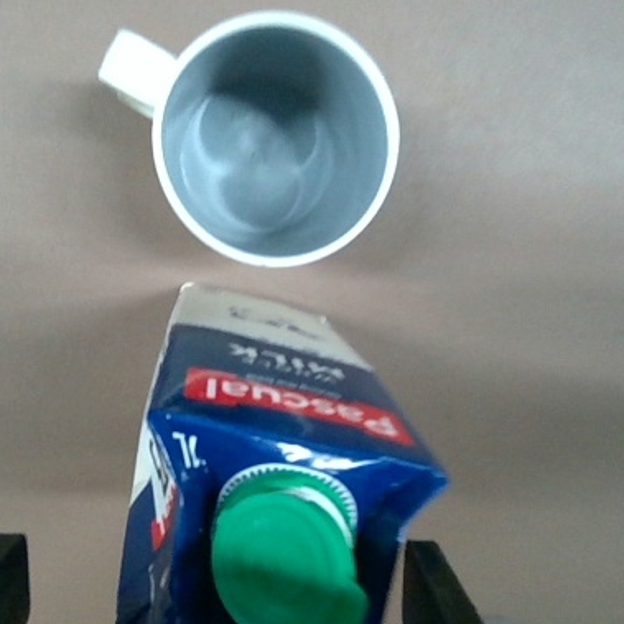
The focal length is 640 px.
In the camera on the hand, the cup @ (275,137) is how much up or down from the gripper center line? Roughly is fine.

Up by 14 cm.

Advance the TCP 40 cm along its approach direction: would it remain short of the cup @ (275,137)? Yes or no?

No.

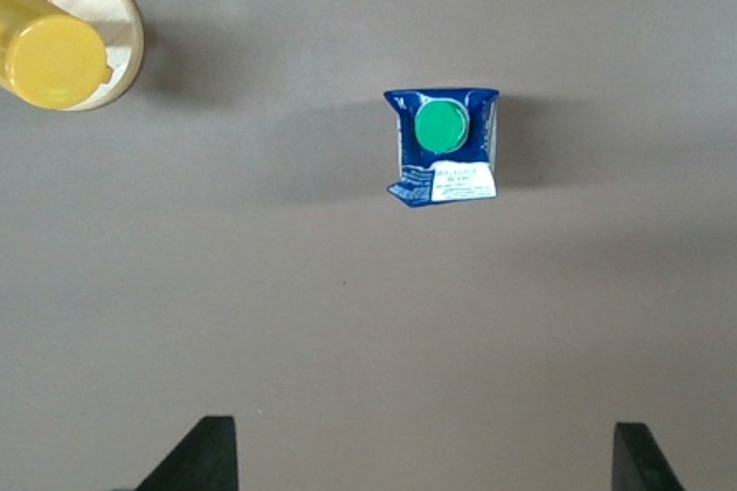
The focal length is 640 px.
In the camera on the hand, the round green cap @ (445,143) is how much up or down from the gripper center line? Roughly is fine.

Up by 9 cm.

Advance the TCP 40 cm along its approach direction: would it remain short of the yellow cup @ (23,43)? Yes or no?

No.

